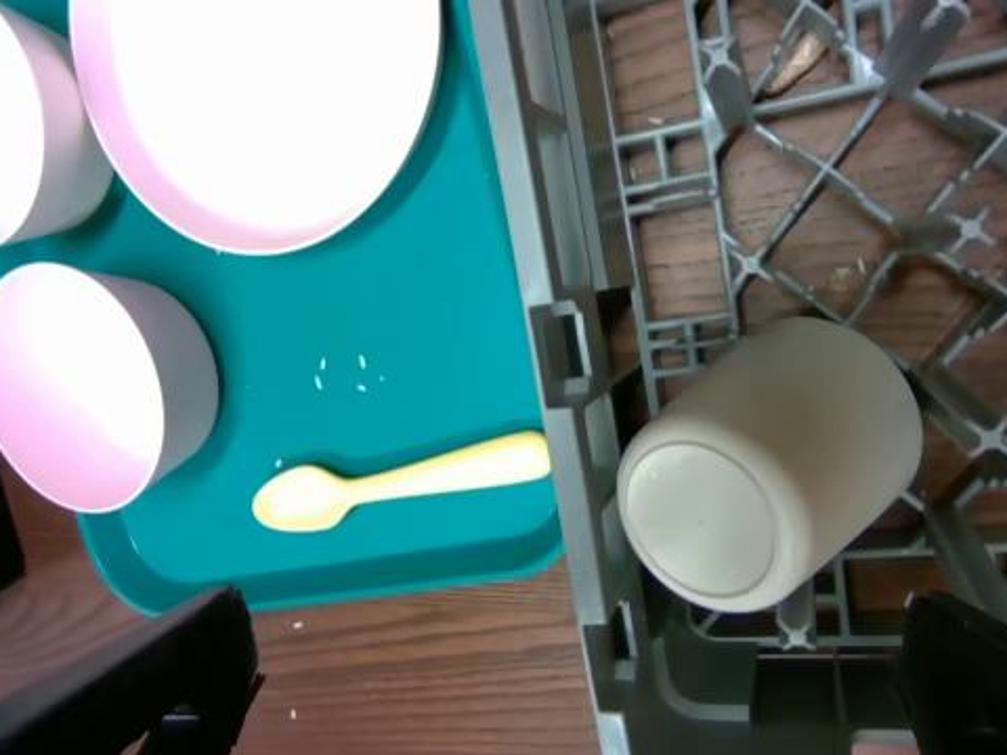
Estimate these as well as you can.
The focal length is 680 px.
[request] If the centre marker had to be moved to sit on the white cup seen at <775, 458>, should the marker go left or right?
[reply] right
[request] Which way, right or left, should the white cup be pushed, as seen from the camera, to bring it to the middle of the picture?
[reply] left
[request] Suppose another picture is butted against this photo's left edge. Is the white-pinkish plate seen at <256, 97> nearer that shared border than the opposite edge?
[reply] yes
